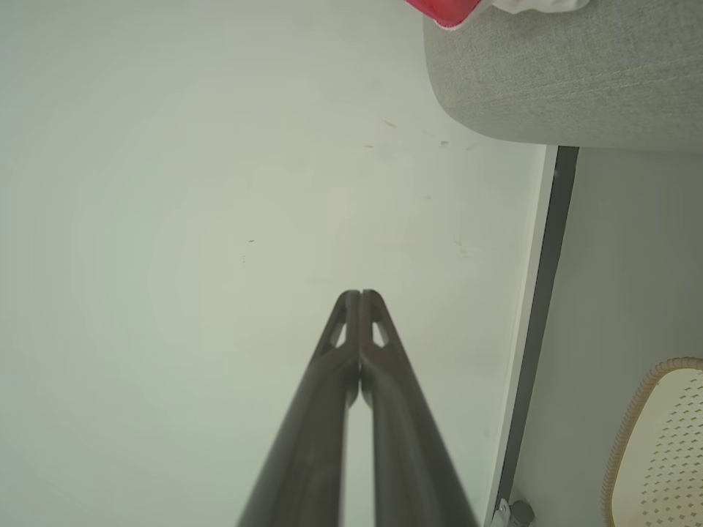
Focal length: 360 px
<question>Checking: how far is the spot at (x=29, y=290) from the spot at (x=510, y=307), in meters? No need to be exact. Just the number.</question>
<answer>0.90</answer>
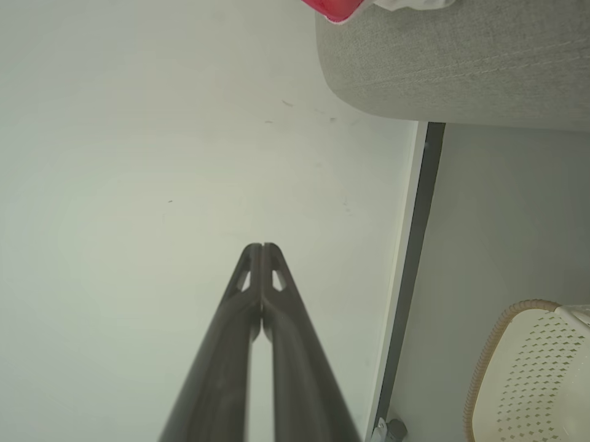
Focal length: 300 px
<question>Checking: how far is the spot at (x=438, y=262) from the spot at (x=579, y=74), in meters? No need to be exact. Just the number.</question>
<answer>0.65</answer>
